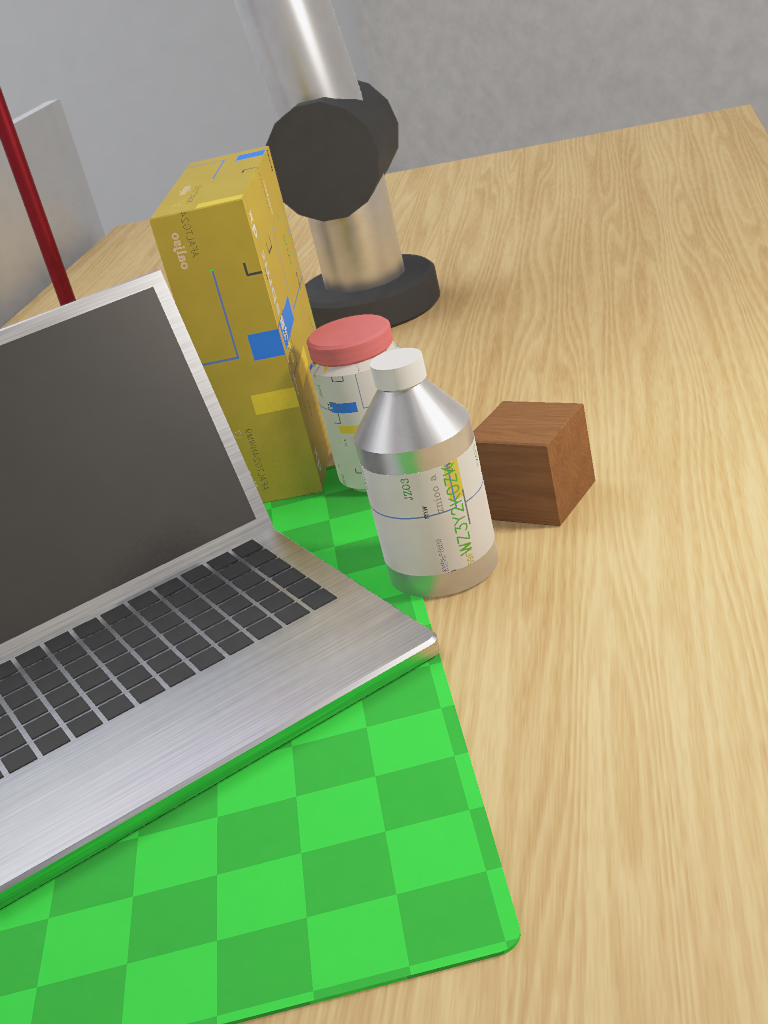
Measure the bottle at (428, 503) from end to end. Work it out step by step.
Physical span ≈ 14.7 cm
Edge pixels: (394, 349), (448, 594)
Apparent span = sqrt((448 - 394)^2 + (594 - 349)^2) = 251 px
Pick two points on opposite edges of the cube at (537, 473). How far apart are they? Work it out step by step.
Physical span ≈ 8.2 cm
Edge pixels: (526, 402), (545, 524)
Apparent span = sqrt((545 - 526)^2 + (524 - 402)^2) = 123 px
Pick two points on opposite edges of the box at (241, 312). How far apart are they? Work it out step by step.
Physical span ≈ 26.3 cm
Edge pixels: (202, 160), (290, 497)
Apparent span = sqrt((290 - 202)^2 + (497 - 160)^2) = 348 px
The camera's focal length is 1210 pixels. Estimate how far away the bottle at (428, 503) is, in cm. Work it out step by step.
Distance = focal length * physical span / apparent span = 1210 * 14.7 / 251 = 70.9 cm
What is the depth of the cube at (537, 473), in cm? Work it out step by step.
Distance = focal length * physical span / apparent span = 1210 * 8.2 / 123 = 80.7 cm
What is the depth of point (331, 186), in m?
1.095
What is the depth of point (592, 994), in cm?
45.4
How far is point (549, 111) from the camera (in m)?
4.430
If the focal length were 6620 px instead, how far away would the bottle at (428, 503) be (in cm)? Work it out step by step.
Distance = focal length * physical span / apparent span = 6620 * 14.7 / 251 = 387.7 cm
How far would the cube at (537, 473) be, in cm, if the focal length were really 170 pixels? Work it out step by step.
Distance = focal length * physical span / apparent span = 170 * 8.2 / 123 = 11.3 cm
